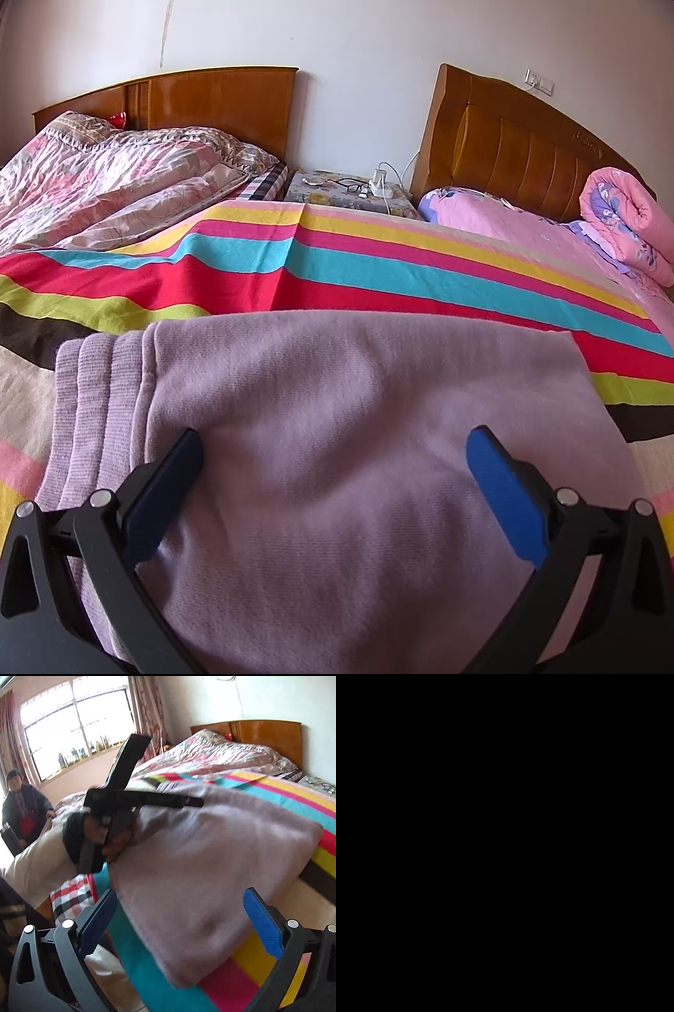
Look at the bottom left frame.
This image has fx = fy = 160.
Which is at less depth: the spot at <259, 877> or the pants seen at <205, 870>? spot at <259, 877>
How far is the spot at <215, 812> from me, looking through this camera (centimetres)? 24.0
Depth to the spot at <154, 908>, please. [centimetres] 14.9
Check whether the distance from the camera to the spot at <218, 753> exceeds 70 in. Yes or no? no
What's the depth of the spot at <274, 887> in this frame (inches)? 5.0
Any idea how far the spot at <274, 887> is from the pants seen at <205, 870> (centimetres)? 7.6
